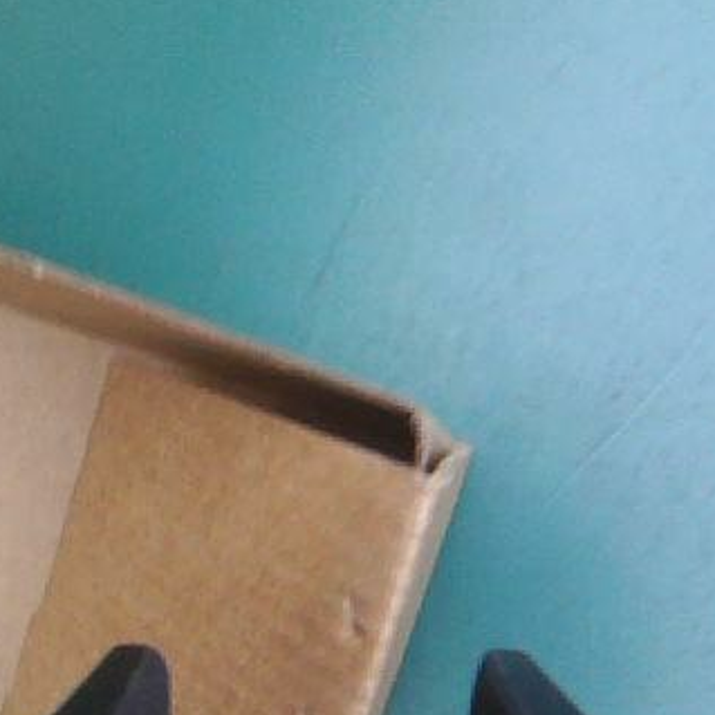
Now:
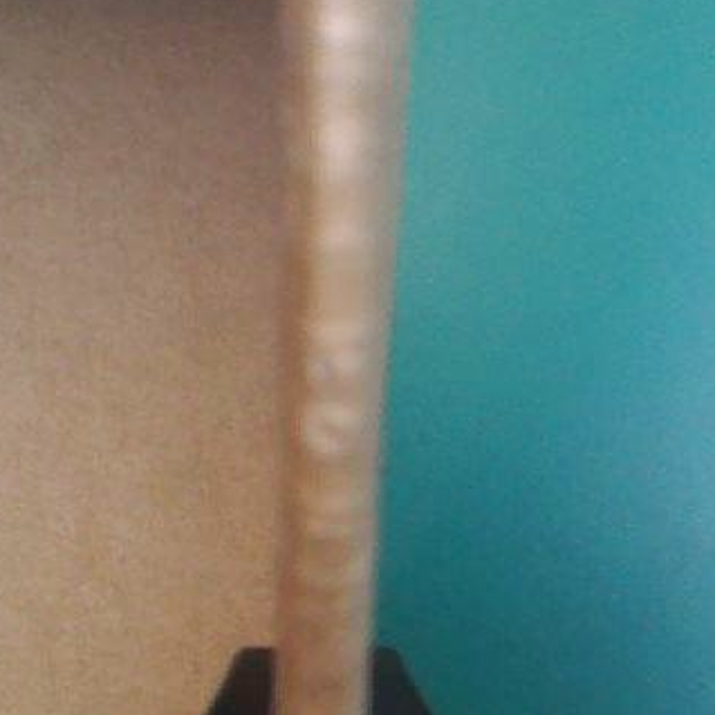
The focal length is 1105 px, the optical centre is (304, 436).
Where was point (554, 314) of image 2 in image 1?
out of view
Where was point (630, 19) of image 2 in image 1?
out of view
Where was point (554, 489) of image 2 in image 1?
[81, 193]
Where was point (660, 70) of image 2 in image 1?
out of view
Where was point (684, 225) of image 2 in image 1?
out of view
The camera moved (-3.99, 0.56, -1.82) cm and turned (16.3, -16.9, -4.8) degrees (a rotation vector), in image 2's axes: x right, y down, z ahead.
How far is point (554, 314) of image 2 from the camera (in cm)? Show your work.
Same point in image 1: out of view, so can't triangulate
Depth by eye ~ 33.6 cm
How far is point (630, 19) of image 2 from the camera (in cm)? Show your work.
Same point in image 1: out of view, so can't triangulate
Depth by eye ~ 35.5 cm
